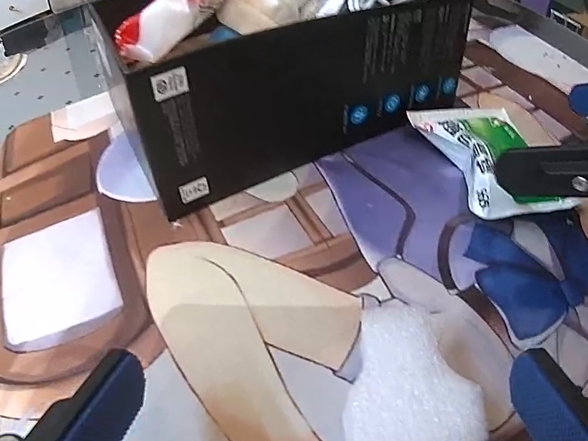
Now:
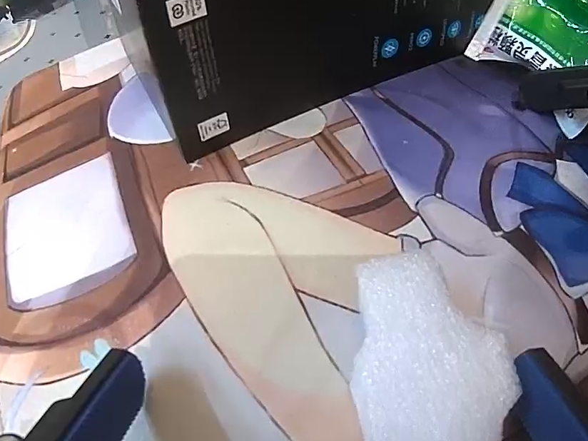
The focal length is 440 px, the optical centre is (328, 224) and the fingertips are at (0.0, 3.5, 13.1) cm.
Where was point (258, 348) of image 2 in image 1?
[231, 392]
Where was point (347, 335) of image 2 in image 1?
[311, 384]
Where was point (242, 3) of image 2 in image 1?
[222, 79]
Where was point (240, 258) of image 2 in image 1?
[219, 308]
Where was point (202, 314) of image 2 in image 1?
[181, 361]
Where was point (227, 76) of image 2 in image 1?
[207, 145]
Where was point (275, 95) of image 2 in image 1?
[251, 161]
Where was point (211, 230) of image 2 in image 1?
[191, 285]
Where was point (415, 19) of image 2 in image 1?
[384, 86]
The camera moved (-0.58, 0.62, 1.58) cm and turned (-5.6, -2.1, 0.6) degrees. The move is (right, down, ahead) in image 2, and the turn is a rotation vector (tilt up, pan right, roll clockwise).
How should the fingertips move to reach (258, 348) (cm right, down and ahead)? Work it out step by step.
In image 1: (231, 392)
Lens distortion: too large to triangulate
Estimated depth ~ 12.4 cm
Right of the camera ~ -2.1 cm
Down from the camera ~ 3.6 cm
Offset = (right, down, depth) - fingertips = (-2.1, 3.6, 12.4) - (0.0, 3.5, 13.1) = (-2.1, 0.1, -0.7) cm
Between the fingers? maybe
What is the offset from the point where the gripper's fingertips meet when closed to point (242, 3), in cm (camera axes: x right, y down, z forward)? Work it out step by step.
In image 1: (222, 79)
Lens distortion: too large to triangulate
Estimated depth ~ 13.3 cm
Right of the camera ~ -2.9 cm
Down from the camera ~ -7.5 cm
Offset = (right, down, depth) - fingertips = (-2.9, -7.5, 13.3) - (0.0, 3.5, 13.1) = (-2.9, -11.0, 0.2) cm
Between the fingers? no
